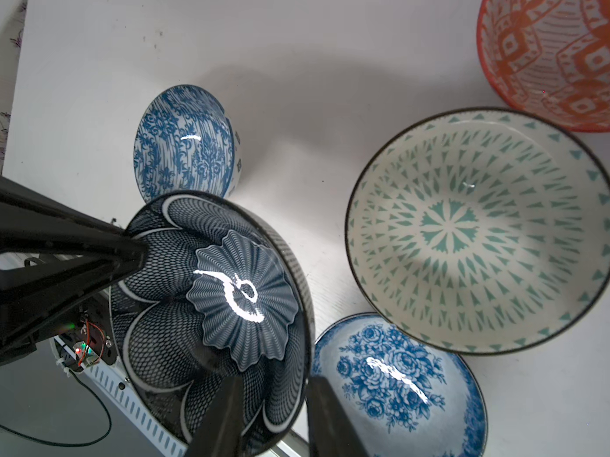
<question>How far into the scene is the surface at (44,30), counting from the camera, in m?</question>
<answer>0.375 metres</answer>
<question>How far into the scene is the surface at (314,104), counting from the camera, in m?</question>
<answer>0.266 metres</answer>
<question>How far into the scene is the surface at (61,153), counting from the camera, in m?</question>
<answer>0.378 metres</answer>
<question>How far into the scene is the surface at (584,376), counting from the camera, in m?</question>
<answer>0.226 metres</answer>
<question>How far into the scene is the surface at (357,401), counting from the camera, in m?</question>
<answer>0.256 metres</answer>
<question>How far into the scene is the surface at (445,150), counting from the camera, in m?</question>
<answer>0.172 metres</answer>
